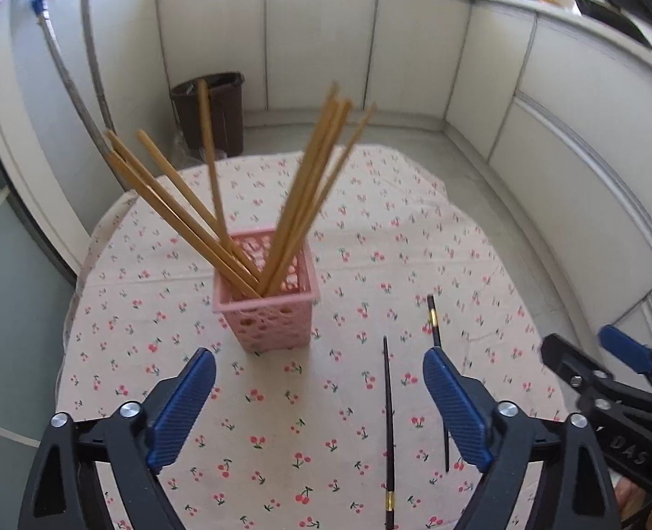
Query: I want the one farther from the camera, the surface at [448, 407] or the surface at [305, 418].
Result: the surface at [305, 418]
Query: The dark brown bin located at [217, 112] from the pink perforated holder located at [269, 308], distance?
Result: 801 millimeters
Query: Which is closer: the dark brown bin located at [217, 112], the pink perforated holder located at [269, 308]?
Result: the pink perforated holder
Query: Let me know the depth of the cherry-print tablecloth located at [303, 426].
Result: 225 millimeters
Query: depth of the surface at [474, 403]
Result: 72 millimeters
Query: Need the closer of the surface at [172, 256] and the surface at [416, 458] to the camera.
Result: the surface at [416, 458]
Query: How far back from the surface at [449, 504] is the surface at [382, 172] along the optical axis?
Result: 283 millimeters
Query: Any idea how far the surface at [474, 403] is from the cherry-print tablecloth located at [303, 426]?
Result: 196 millimeters
